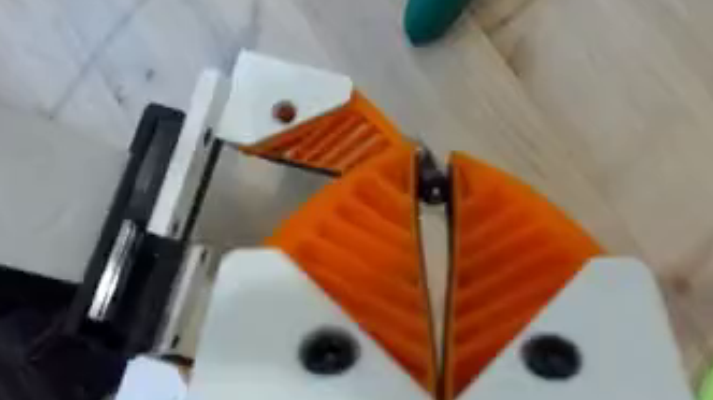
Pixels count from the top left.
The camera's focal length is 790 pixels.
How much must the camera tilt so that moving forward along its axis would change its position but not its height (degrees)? 78°.
